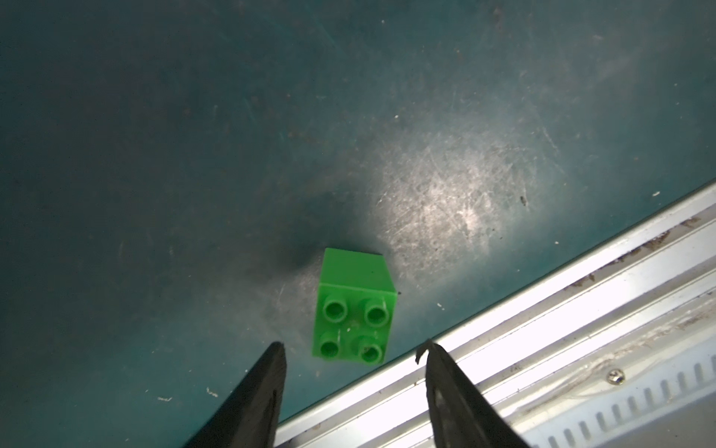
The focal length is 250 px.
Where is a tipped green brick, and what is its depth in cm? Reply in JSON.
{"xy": [354, 306], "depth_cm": 9.5}
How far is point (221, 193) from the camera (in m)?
0.122
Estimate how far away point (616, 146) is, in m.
0.124
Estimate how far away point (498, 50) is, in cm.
11.2
